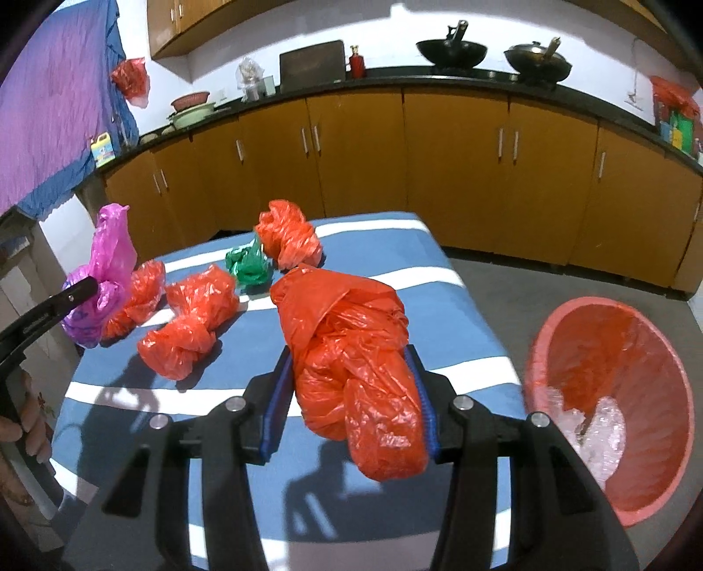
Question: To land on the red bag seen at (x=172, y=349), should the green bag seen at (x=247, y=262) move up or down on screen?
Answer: down

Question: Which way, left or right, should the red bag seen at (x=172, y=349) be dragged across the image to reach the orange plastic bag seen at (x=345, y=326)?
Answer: right

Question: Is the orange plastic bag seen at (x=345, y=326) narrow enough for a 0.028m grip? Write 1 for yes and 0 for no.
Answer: 0

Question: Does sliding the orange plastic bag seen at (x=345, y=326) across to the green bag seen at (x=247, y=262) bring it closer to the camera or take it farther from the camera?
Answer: farther

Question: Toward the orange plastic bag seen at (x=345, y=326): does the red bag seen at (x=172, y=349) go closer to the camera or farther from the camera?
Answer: closer

